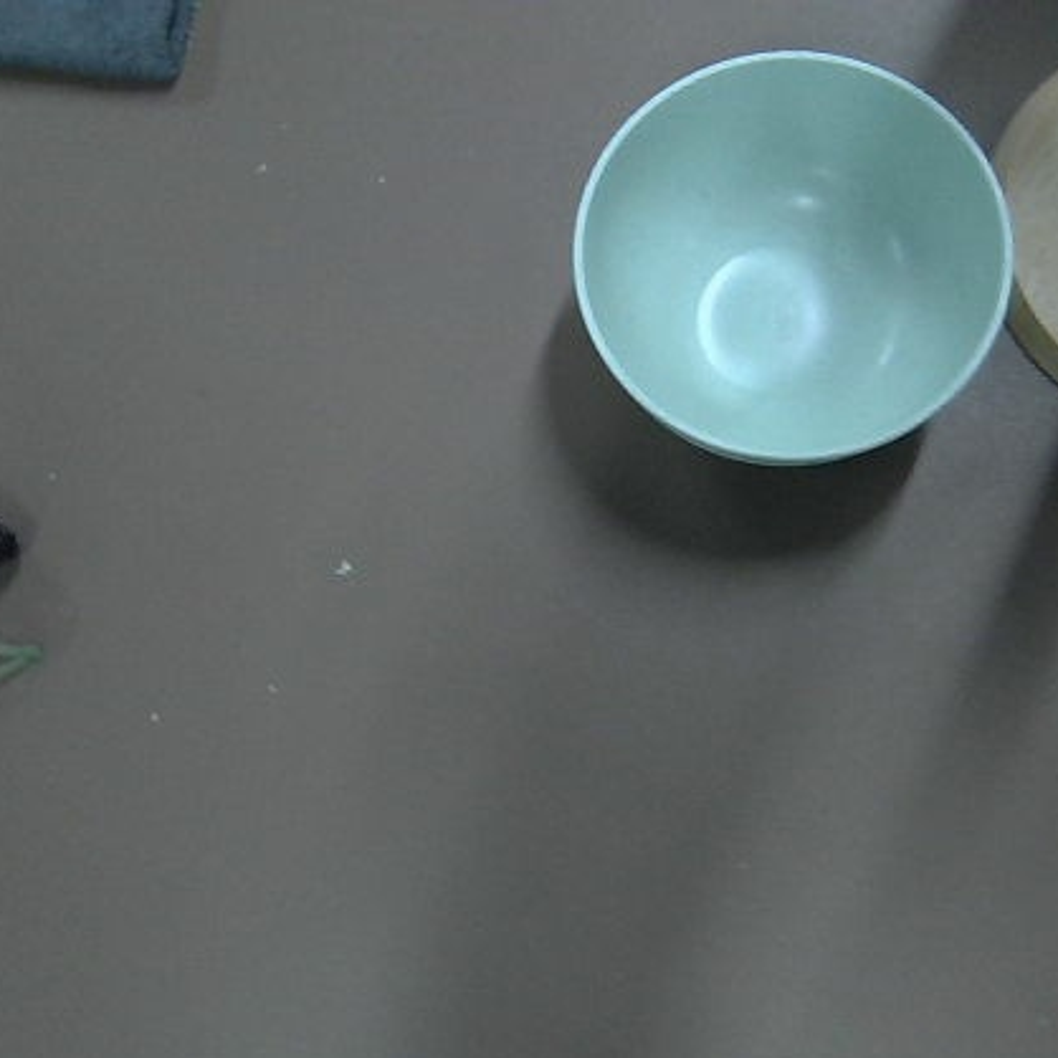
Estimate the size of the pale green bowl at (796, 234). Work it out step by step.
Real size ≈ 13.4 cm
Opposite edges: (575, 256), (1011, 256)
Size in pixels = 1011 − 575 = 436 px
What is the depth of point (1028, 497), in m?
0.401
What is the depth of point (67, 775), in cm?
40.8
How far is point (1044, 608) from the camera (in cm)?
39.4
